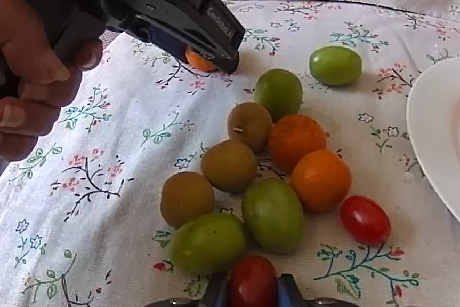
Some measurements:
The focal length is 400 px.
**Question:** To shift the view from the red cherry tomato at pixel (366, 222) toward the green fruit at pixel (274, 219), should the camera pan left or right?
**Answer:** Left

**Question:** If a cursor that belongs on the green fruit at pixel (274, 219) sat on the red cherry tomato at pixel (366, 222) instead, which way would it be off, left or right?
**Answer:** Right

